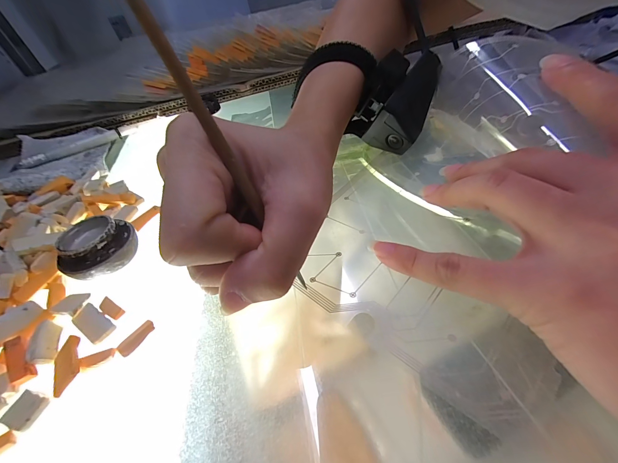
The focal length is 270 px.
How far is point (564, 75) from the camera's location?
0.370 feet

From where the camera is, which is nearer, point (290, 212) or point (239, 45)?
point (290, 212)

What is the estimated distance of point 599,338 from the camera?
0.067m

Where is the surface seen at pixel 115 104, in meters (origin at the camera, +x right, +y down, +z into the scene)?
(-0.212, -0.139, 0.300)

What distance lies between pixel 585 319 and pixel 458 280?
0.033 metres

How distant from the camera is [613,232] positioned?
0.239ft

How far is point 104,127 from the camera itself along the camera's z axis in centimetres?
30.3

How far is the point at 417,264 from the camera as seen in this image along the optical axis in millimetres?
111

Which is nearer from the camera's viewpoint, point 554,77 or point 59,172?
point 554,77

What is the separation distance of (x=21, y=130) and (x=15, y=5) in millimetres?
554

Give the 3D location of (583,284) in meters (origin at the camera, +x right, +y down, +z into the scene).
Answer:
(0.073, 0.014, 0.073)

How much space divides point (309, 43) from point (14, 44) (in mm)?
579

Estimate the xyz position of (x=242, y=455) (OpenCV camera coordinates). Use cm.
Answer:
(-2.1, 7.1, 8.7)

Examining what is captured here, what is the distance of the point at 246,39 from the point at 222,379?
0.340 meters

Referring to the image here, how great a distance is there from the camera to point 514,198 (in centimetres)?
9.5

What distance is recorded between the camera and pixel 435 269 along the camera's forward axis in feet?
0.344

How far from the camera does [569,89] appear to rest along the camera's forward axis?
110 millimetres

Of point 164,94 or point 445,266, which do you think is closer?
point 445,266

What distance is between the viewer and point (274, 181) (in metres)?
0.097

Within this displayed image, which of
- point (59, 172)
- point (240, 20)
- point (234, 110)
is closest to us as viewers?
point (59, 172)

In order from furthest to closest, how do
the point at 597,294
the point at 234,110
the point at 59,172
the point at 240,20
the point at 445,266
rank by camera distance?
the point at 240,20
the point at 234,110
the point at 59,172
the point at 445,266
the point at 597,294

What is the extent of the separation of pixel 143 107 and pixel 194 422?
0.327 m

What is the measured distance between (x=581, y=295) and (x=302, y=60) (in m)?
0.344
